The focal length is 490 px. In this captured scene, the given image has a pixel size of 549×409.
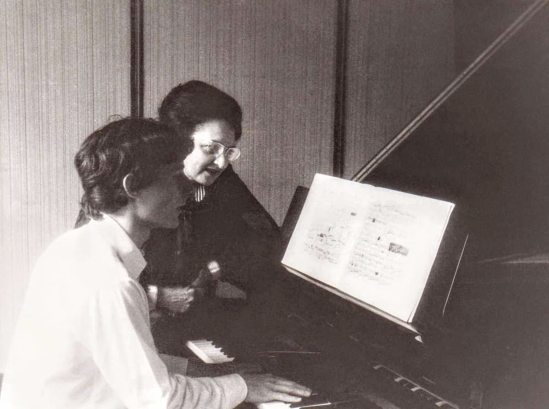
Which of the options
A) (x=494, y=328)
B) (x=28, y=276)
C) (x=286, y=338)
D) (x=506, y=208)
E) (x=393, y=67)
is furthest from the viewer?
(x=393, y=67)

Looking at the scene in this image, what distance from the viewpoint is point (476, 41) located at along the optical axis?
2.35m

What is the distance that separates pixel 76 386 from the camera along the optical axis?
0.96 m

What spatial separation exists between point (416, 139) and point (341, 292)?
2.59ft

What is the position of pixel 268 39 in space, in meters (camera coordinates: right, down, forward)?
(-0.03, -0.72, 2.12)

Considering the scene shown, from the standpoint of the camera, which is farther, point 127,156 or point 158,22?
point 158,22

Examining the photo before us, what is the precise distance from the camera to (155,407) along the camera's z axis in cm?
91

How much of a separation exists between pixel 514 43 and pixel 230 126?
3.22 feet

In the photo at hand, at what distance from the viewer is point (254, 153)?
2.14m

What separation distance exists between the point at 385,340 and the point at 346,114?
58.3 inches

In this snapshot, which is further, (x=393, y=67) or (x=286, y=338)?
(x=393, y=67)

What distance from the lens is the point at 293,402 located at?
3.04ft

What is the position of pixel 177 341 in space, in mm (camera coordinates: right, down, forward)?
(-258, 367, 1301)

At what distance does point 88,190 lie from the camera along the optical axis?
1.09 m

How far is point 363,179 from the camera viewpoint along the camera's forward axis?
156 cm

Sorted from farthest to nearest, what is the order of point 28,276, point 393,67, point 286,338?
point 393,67 → point 28,276 → point 286,338

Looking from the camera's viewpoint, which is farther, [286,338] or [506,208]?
[506,208]

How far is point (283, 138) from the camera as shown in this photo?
2191 mm

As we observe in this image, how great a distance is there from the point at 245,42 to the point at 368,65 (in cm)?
62

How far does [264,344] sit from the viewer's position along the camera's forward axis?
120 centimetres

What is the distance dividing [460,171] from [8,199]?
1.64m

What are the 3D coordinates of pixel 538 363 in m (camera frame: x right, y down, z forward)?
(0.44, 0.26, 0.81)

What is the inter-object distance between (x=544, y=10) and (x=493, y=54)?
0.19 m
